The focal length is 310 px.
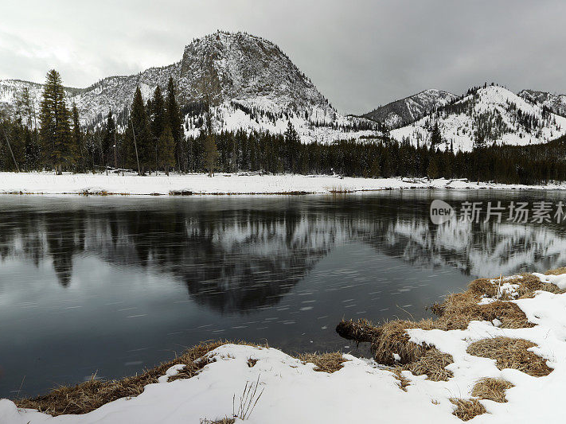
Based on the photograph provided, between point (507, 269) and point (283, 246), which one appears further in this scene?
point (283, 246)

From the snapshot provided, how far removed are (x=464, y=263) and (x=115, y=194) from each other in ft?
157

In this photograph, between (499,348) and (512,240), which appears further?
(512,240)

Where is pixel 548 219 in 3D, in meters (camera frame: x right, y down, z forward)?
(23.59, 0.72, 26.96)

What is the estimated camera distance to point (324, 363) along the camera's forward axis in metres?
5.07

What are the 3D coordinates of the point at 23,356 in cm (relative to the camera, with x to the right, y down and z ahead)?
(-482, 270, 580)

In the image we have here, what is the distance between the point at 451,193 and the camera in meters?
69.1

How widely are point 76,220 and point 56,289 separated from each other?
1494 cm

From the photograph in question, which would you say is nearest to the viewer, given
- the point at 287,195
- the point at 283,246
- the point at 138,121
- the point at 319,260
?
the point at 319,260

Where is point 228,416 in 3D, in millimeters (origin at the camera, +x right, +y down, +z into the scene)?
(-614, 2294, 3455)

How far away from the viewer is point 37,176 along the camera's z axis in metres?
52.5

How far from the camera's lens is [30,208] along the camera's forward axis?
2878cm

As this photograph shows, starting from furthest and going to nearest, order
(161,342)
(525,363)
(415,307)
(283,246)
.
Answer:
(283,246) → (415,307) → (161,342) → (525,363)

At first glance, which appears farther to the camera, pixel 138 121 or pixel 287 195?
pixel 138 121

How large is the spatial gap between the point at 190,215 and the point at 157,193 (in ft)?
81.7

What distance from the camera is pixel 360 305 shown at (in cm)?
847

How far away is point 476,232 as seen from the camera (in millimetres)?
20064

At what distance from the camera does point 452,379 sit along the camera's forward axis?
467 centimetres

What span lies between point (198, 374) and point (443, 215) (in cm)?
3030

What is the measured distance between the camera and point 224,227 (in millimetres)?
20459

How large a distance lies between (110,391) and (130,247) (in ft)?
38.9

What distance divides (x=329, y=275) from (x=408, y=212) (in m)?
22.6

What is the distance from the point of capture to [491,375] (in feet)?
15.0
